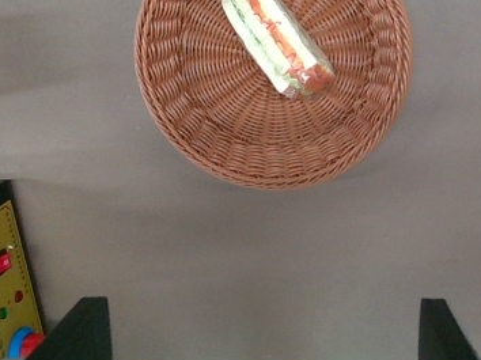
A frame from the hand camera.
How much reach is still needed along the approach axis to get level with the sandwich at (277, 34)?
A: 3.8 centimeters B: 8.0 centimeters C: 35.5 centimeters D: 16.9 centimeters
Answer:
C
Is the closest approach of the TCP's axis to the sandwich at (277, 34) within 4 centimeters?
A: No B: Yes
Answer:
A
